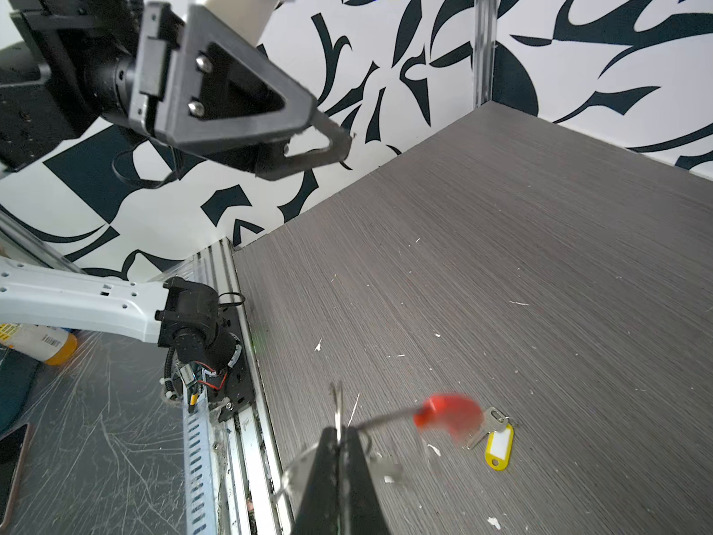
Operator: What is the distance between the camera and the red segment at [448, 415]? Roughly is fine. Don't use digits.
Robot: Thirty-six centimetres.
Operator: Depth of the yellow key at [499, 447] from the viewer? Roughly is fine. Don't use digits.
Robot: Thirty-three centimetres.
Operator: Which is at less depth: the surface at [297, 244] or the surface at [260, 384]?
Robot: The surface at [260, 384].
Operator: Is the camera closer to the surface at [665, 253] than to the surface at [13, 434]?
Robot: Yes.
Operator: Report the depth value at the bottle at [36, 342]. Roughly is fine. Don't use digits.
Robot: Fifty-four centimetres.
